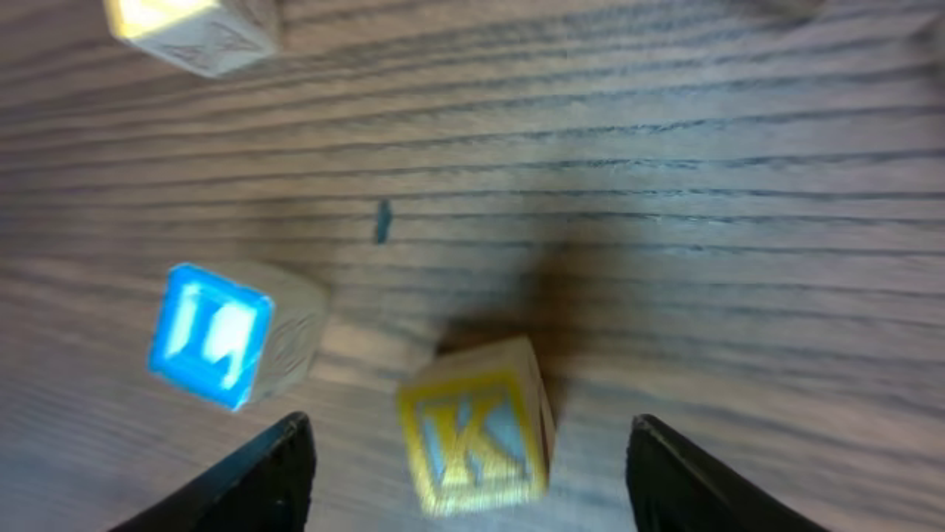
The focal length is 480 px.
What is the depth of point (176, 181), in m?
0.16
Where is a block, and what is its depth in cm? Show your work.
Location: (244, 312)
Endpoints: (161, 309), (312, 356)
Apparent span = √((312 − 161)² + (356 − 309)²) = 158 px
Real span ≈ 4.2 cm
Distance from the camera = focal length × real span ÷ apparent span = 480 × 4.2 ÷ 158 = 12.8 cm
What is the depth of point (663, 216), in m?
0.12
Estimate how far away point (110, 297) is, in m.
0.17
